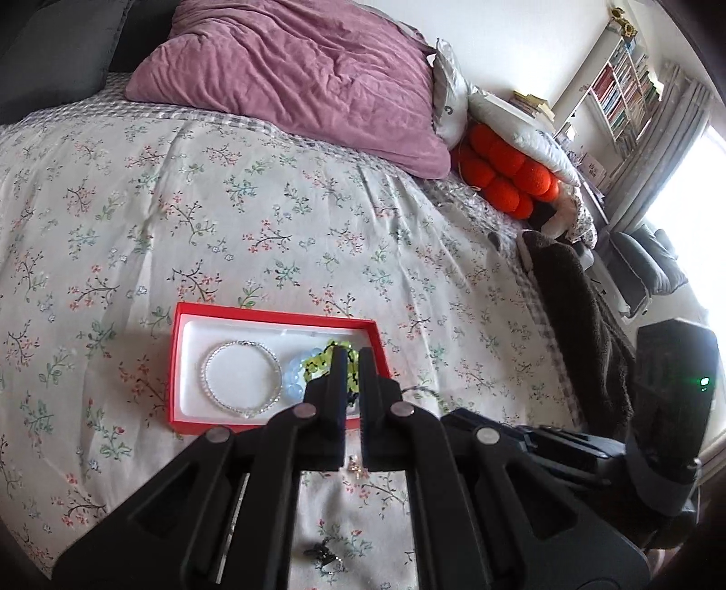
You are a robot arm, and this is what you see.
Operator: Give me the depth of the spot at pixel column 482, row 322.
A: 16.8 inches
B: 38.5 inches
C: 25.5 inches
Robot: A
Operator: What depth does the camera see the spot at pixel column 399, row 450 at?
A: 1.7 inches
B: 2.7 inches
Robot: B
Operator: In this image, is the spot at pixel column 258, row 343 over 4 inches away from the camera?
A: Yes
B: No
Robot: A
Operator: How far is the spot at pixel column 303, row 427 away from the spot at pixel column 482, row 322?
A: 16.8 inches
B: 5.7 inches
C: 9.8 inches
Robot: A
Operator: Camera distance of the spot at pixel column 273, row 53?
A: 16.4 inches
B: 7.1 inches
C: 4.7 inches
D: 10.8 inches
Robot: A
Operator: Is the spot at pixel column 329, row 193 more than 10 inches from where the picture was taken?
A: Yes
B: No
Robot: A
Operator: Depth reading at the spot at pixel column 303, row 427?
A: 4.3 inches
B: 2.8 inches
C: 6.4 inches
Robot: B
